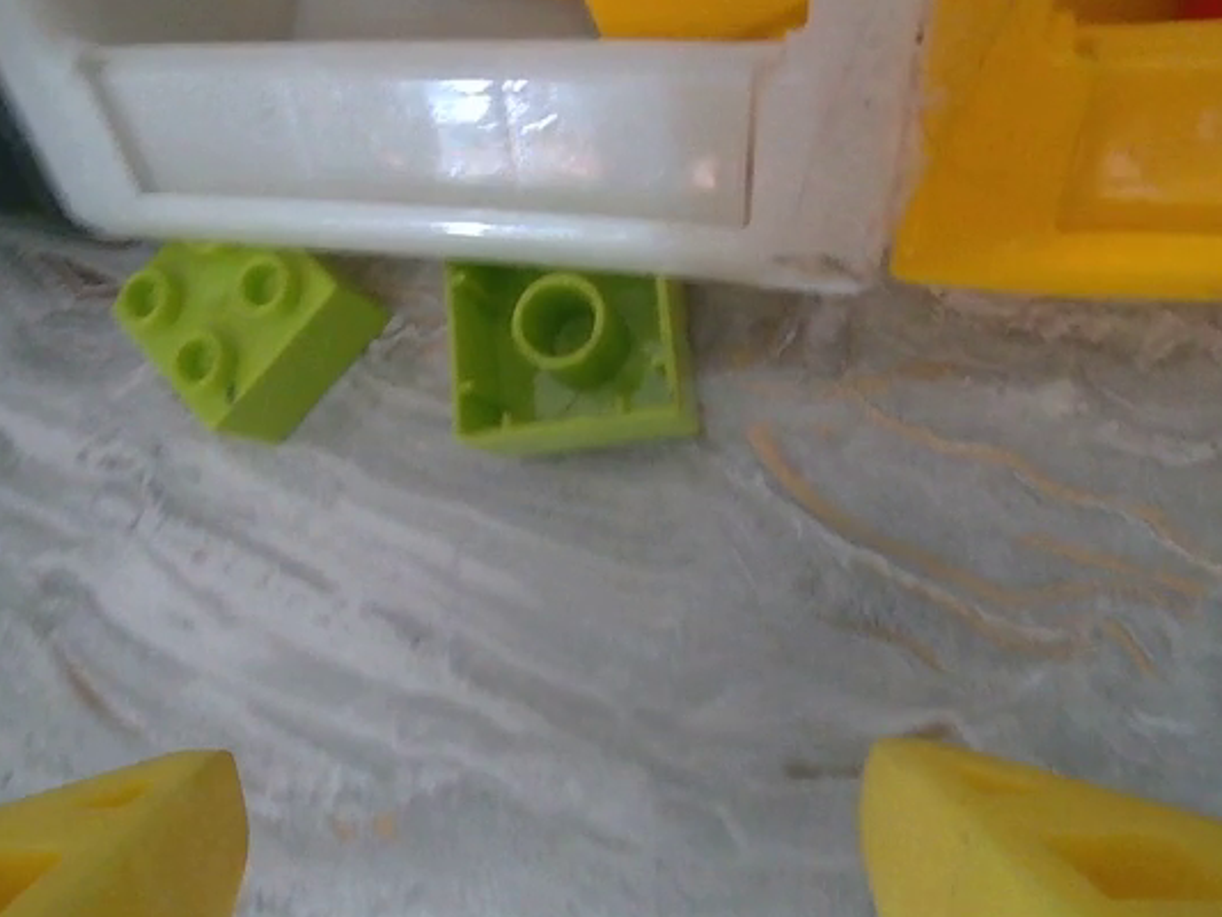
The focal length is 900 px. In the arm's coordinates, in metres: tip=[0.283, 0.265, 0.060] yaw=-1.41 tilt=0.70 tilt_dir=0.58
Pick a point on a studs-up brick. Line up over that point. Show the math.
Studs-up brick: pixel (248, 331)
Spot straight below the gripper: (646, 735)
Error right in the picture ≈ -0.058 m
Error up in the picture ≈ 0.063 m
Picture right, in the arm's axes = (cos(yaw), sin(yaw)) = (cos(-1.41), sin(-1.41)) = (0.160, -0.987)
Picture up, in the arm's axes = (-sin(yaw), cos(yaw)) = (0.987, 0.160)
Move = error right * picture right + error up * picture up = -0.058 * (0.160, -0.987) + 0.063 * (0.987, 0.160) = (0.053, 0.067) m
Target = tip + move = (0.283, 0.265) + (0.053, 0.067) = (0.336, 0.332) m
Distance to move = sqrt(0.053^2 + 0.067^2) = 0.085 m
Lined up before the move (within 0.02 m)? 0.085 >= 0.02, so no
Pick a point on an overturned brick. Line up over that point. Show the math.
Overturned brick: pixel (569, 358)
Spot straight below the gripper: (646, 735)
Error right in the picture ≈ -0.004 m
Error up in the picture ≈ 0.052 m
Picture right, in the arm's axes = (cos(yaw), sin(yaw)) = (cos(-1.41), sin(-1.41)) = (0.160, -0.987)
Picture up, in the arm's axes = (-sin(yaw), cos(yaw)) = (0.987, 0.160)
Move = error right * picture right + error up * picture up = -0.004 * (0.160, -0.987) + 0.052 * (0.987, 0.160) = (0.051, 0.012) m
Target = tip + move = (0.283, 0.265) + (0.051, 0.012) = (0.334, 0.277) m
Distance to move = sqrt(0.051^2 + 0.012^2) = 0.052 m
Lined up before the move (within 0.02 m)? 0.052 >= 0.02, so no
